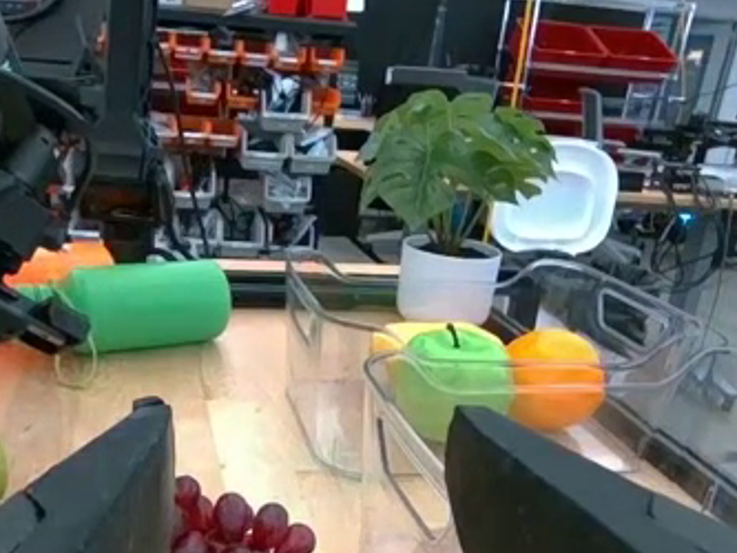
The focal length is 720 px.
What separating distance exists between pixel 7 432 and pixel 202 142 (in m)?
1.857

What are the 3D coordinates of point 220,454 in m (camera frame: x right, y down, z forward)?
(-0.097, 0.116, 0.456)

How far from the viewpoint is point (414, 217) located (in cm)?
66.2

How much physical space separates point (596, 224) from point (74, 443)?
212.6cm

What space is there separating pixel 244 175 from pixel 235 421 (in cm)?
189.8

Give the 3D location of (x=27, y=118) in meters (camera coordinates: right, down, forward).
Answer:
(-0.213, -0.100, 0.423)

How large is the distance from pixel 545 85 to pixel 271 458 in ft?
11.963

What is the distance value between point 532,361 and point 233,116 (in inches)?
76.08

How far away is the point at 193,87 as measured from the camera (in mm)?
2243

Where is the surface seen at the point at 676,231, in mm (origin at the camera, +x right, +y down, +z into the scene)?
(1233, -180, 3222)

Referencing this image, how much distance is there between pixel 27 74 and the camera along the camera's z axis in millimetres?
453

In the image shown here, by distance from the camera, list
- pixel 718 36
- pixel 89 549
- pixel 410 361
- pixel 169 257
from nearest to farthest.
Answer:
pixel 89 549 < pixel 410 361 < pixel 169 257 < pixel 718 36

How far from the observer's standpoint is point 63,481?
0.237 ft

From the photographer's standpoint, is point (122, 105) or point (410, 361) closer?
point (410, 361)

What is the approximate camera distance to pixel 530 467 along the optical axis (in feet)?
0.279

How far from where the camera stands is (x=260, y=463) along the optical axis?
455 millimetres

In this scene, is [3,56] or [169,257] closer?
[3,56]

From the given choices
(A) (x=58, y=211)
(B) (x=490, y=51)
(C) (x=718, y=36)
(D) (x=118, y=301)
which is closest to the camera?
(A) (x=58, y=211)

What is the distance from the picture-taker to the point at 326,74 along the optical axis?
2.256 meters

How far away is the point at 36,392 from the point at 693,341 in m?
0.462

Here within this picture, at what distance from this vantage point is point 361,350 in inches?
16.98

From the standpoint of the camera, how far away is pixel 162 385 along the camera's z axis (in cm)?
53.6

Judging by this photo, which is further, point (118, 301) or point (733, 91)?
point (733, 91)
